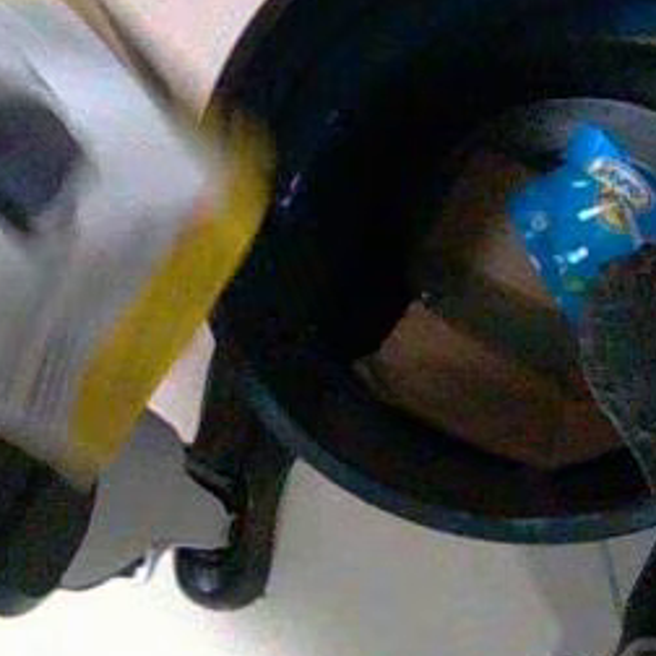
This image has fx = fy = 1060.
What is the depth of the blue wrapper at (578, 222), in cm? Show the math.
Real span ≈ 7.4 cm
Opposite edges: (530, 258), (643, 175)
Span in pixels = √((643 - 530)² + (258 - 175)²) = 140 px
Distance from the camera = focal length × real span / span in pixels = 1060 × 7.4 / 140 = 56.0 cm
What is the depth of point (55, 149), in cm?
25.5
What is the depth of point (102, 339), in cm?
28.3
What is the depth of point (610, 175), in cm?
57.1
